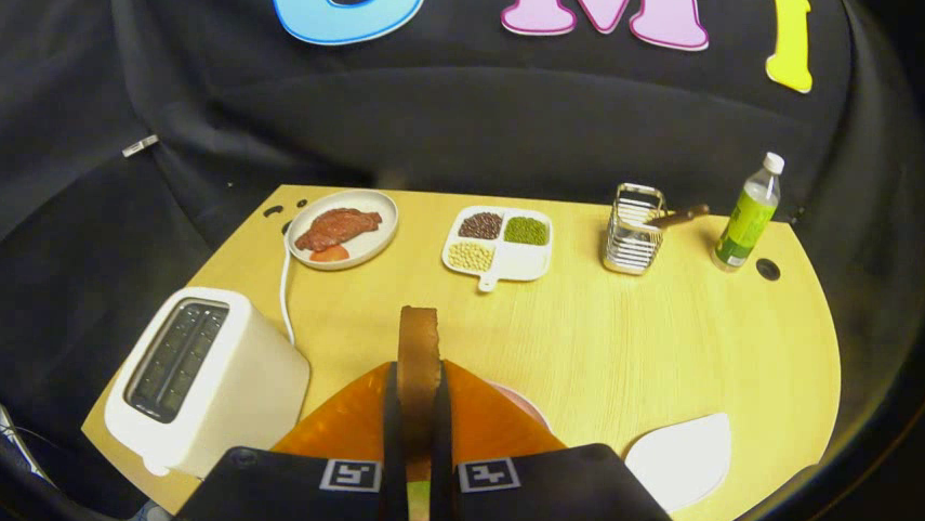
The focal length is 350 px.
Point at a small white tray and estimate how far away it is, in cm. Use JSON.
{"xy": [522, 261], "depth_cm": 49.6}
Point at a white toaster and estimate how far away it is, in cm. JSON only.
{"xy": [209, 389], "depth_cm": 21.2}
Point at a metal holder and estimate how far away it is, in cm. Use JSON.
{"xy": [632, 237], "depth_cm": 42.9}
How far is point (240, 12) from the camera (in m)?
0.52
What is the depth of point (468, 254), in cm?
52.2
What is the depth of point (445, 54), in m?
0.53
